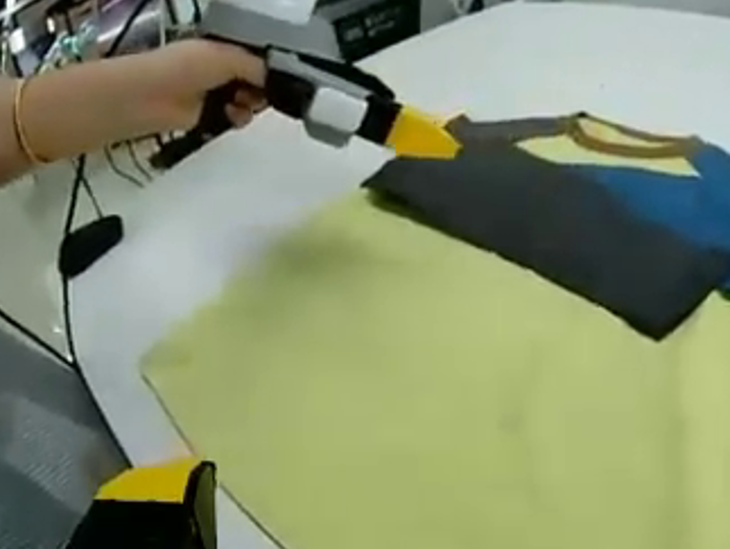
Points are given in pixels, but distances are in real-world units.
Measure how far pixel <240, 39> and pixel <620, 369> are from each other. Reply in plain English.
~0.285 m
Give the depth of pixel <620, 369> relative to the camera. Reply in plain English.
I'd say 0.212 m.
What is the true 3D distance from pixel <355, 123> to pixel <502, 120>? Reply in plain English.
0.243 m
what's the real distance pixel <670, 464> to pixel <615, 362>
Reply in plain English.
Around 0.064 m, point to point.
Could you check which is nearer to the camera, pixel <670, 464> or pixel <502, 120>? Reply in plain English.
Pixel <670, 464>, I think.
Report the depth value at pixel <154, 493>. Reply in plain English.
Somewhere near 0.092 m.
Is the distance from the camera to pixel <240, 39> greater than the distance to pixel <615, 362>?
Yes
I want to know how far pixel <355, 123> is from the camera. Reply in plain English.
Estimated at 0.282 m.
